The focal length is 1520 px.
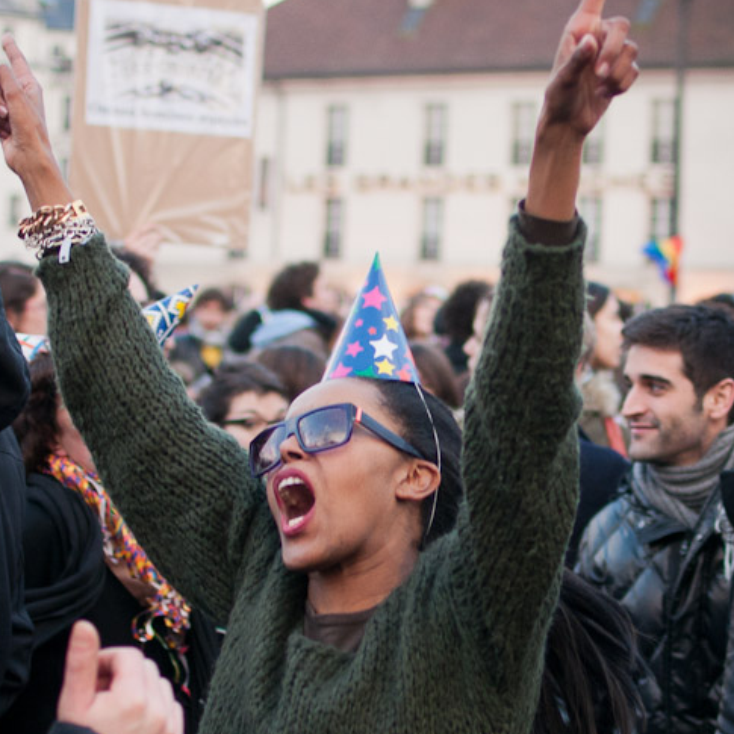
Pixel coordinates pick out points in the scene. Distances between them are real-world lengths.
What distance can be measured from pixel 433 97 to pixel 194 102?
4281cm

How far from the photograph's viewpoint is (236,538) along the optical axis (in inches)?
100

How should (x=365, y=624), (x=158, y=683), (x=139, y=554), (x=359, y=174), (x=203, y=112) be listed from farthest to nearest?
(x=359, y=174) > (x=203, y=112) > (x=139, y=554) > (x=365, y=624) > (x=158, y=683)

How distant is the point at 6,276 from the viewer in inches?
209

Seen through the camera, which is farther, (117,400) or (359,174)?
(359,174)

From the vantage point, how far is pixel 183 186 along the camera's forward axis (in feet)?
23.6

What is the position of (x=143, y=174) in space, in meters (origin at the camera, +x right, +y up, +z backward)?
(-1.05, 0.90, -7.13)

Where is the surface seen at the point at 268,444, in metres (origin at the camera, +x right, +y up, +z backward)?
(-0.16, -0.13, -2.51)

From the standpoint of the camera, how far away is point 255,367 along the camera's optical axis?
200 inches

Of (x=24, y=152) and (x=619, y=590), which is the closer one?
(x=24, y=152)

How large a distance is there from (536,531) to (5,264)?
3.86 metres

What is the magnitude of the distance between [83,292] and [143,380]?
6.9 inches

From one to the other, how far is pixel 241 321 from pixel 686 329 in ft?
19.2

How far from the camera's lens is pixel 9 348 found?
2723 mm

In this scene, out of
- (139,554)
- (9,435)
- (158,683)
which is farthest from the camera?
(139,554)

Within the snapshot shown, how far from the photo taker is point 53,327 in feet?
8.40

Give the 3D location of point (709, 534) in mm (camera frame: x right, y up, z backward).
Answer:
(812, -400, -3651)

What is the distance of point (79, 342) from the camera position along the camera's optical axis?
2538mm

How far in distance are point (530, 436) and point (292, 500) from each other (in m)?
0.53

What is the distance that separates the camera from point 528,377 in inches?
79.8

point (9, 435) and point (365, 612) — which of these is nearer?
point (365, 612)

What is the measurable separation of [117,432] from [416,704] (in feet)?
2.41

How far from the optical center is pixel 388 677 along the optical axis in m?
2.20
